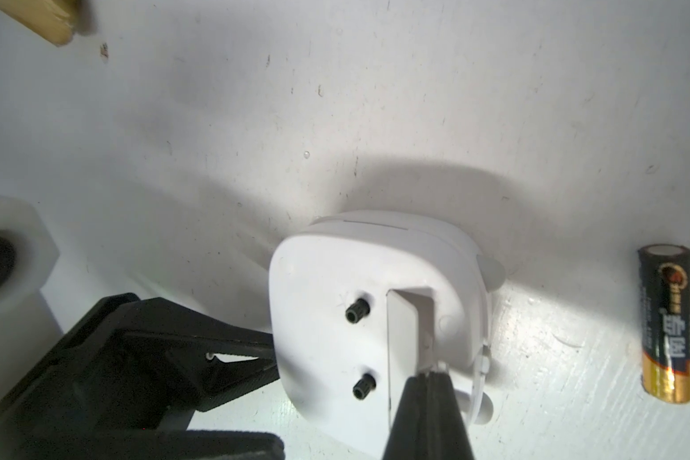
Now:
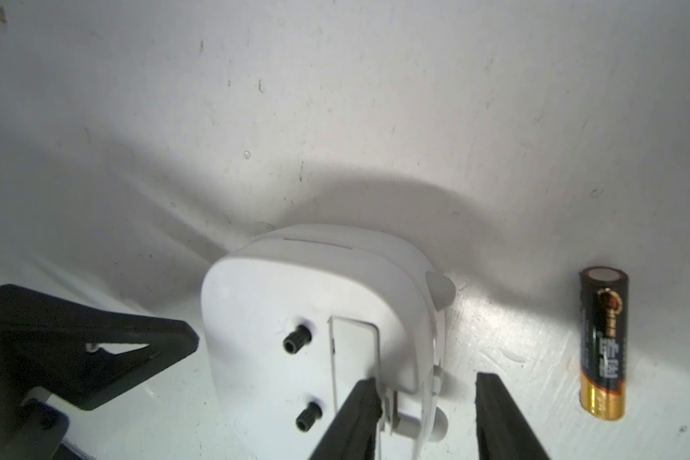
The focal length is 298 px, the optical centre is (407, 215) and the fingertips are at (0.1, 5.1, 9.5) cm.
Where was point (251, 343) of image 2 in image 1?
[313, 315]
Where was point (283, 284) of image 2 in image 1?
[345, 259]
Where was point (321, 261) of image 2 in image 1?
[384, 240]
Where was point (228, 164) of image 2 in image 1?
[289, 164]
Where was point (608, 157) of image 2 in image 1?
[665, 132]
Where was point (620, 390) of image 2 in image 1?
[688, 371]
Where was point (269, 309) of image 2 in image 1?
[331, 283]
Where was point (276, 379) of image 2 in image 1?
[335, 350]
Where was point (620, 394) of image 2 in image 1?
[688, 375]
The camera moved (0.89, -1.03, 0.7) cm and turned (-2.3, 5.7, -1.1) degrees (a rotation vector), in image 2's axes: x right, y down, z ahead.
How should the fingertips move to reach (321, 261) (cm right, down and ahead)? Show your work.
In image 1: (384, 240)
Lens distortion: small
Corrected for the turn = (384, 240) rotated by (2.3, -5.7, 1.1) degrees = (354, 227)
Shift in y = 227 - 261 = -34 px
Pixels from centre = 227 - 215 = 12 px
Depth = (focal length · move down - pixels from centre · move ahead) / shift = (298 · (-1.03) - 12 · 0.7) / (-34) = (-306.94 - 8.4) / (-34) = -315.34 / (-34) = 9.3 cm
Right of the camera = (x - centre x) · depth / focal length = (321 - 407) · 9.3 / 298 = -2.7 cm
Down from the camera = (y - centre y) · depth / focal length = (261 - 215) · 9.3 / 298 = 1.4 cm
Offset = (right, down, depth) - fingertips = (-2.7, 1.4, 9.3) - (0.1, 5.1, 9.5) = (-2.8, -3.7, -0.2) cm
Between the fingers? no
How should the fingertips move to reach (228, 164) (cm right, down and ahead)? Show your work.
In image 1: (289, 164)
Lens distortion: small
Corrected for the turn = (289, 164) rotated by (2.3, -5.7, 1.1) degrees = (253, 146)
Shift in x = 253 - 228 = 25 px
Pixels from centre = 253 - 407 = -154 px
Depth = (focal length · move right - pixels from centre · move ahead) / shift = (298 · 0.89 - (-154) · 0.7) / 25 = (265.22 - (-107.8)) / 25 = 373.02 / 25 = 14.9 cm
Right of the camera ≈ -9.0 cm
Down from the camera ≈ -2.4 cm
Offset = (right, down, depth) - fingertips = (-9.0, -2.4, 14.9) - (0.1, 5.1, 9.5) = (-9.1, -7.5, 5.4) cm
Between the fingers? no
